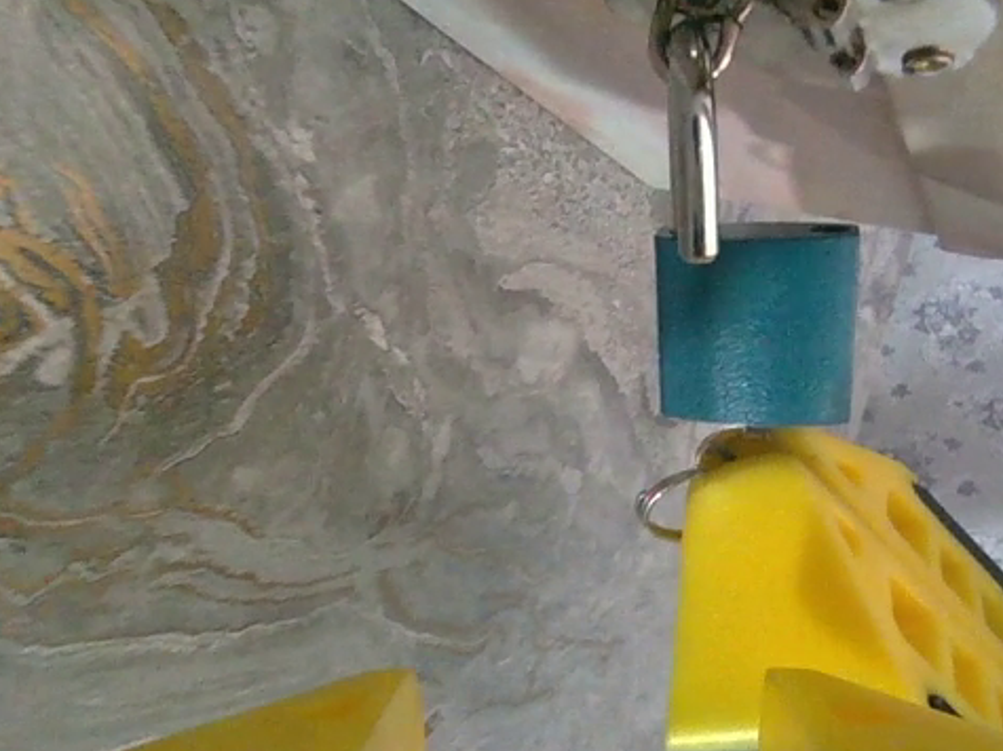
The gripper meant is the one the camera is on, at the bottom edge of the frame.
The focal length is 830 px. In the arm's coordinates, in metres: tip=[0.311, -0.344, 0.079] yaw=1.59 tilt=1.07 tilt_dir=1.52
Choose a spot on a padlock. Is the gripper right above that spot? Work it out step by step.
Padlock: at (759, 330)
Where the gripper would land: (217, 546)
Offset right in the picture ≈ 0.034 m
Offset up in the picture ≈ 0.034 m
Picture right, in the arm's axes = (cos(yaw), sin(yaw)) = (cos(1.59), sin(1.59)) = (-0.019, 1.000)
Picture up, in the arm's axes = (-sin(yaw), cos(yaw)) = (-1.000, -0.019)
Move = offset right × picture right + offset up × picture up = 0.034 × (-0.019, 1.000) + 0.034 × (-1.000, -0.019) = (-0.035, 0.033) m
New position = tip + move = (0.311, -0.344) + (-0.035, 0.033) = (0.276, -0.311) m
Distance to move = √((-0.035)² + 0.033²) = 0.048 m
Lined up (within 0.02 m)? 0.048 ≥ 0.02, so no
